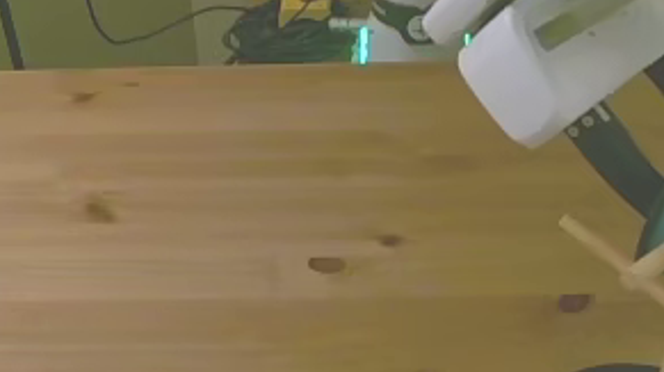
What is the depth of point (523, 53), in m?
0.485
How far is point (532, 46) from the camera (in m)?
0.499
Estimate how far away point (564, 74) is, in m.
0.500
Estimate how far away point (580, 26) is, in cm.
53.6
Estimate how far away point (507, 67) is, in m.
0.489
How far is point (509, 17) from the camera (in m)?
0.492
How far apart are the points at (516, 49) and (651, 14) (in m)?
0.144
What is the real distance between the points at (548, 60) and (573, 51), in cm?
2.5
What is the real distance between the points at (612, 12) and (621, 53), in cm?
3.3
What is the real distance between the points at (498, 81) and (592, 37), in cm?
7.8
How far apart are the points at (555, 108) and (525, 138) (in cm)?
2.5
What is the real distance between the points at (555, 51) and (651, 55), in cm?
8.4
